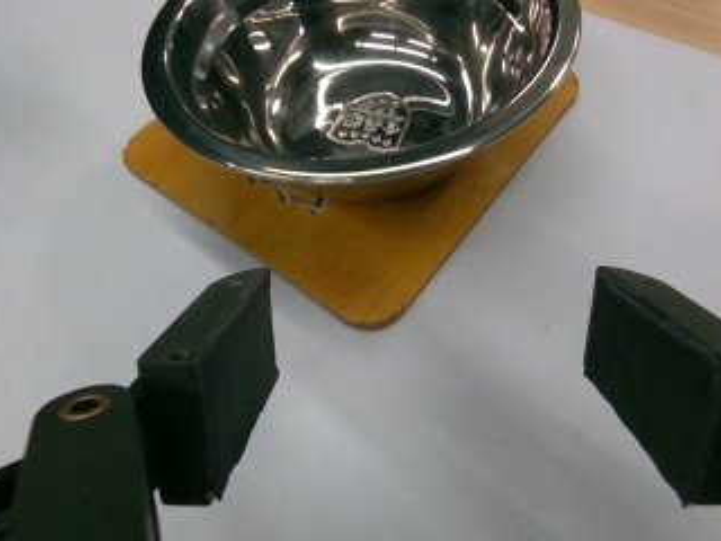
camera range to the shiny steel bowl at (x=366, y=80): 8.1 in
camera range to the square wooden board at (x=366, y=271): 6.4 in
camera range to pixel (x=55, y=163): 8.4 in
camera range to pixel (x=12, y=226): 7.9 in
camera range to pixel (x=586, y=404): 5.3 in
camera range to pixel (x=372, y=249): 6.6 in
